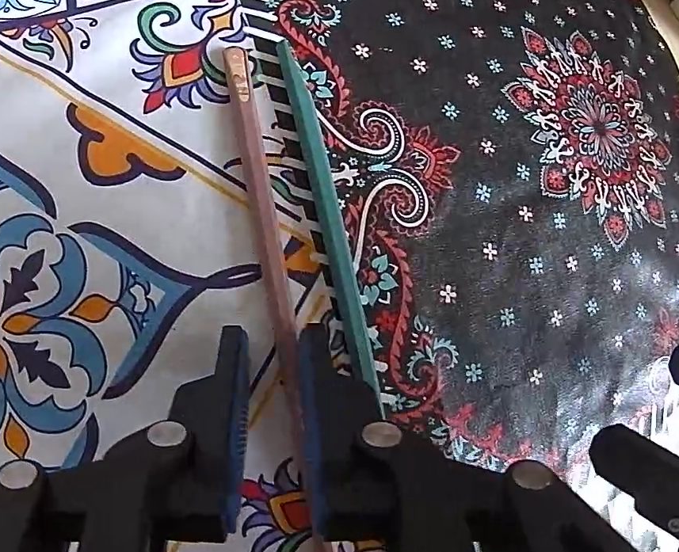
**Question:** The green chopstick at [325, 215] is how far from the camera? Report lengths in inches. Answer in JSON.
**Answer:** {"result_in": 5.5}

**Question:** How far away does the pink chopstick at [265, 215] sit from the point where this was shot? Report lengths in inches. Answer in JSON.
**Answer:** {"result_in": 5.4}

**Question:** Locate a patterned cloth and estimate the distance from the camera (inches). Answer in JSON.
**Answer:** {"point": [551, 215], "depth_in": 6.7}

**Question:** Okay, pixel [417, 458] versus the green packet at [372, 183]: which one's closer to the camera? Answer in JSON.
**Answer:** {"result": null}

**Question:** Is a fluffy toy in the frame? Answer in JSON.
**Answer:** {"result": false}

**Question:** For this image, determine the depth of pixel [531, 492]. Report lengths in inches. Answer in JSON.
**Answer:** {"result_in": 2.8}

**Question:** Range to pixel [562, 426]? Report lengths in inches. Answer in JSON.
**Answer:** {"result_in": 6.1}

